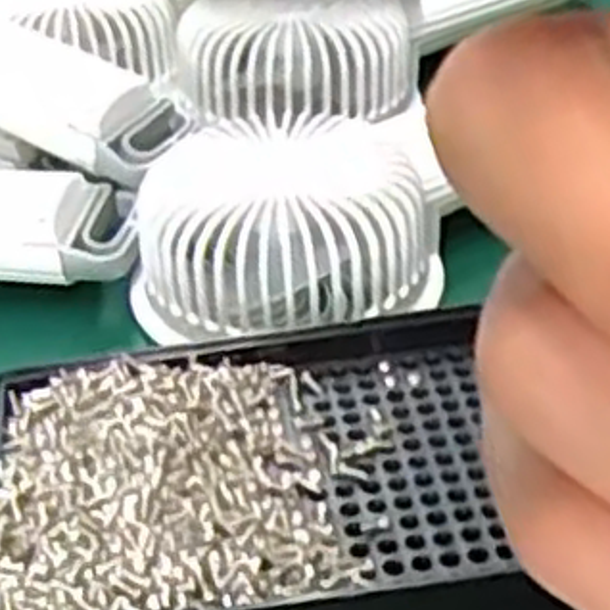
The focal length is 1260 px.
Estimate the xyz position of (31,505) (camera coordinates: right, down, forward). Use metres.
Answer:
(-0.060, 0.044, 0.273)

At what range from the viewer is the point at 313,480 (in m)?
0.289

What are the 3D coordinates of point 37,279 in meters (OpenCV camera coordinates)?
(-0.078, -0.008, 0.365)

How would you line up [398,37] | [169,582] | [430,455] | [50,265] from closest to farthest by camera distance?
[169,582] → [430,455] → [50,265] → [398,37]

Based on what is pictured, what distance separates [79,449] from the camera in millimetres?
286

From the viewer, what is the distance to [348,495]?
28.5 cm

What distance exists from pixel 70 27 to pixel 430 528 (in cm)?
25.8

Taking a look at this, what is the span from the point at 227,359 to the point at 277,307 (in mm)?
27

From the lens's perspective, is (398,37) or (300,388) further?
(398,37)

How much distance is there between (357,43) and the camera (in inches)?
16.39

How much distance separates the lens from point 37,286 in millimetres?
369

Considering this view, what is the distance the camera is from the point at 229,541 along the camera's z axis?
26.6cm

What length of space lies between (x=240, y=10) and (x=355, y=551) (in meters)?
0.229

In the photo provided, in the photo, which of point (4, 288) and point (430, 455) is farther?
point (4, 288)

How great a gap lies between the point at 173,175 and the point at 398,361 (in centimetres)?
9.0

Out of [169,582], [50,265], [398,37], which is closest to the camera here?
[169,582]

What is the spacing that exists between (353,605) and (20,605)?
6.8cm

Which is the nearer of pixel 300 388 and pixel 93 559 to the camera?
pixel 93 559

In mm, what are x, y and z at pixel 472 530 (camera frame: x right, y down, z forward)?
(36, 49, 275)

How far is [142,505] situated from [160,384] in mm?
42

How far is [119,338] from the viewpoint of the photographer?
36.1 centimetres

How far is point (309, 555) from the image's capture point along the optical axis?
0.874 ft

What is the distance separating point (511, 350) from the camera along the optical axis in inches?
5.27
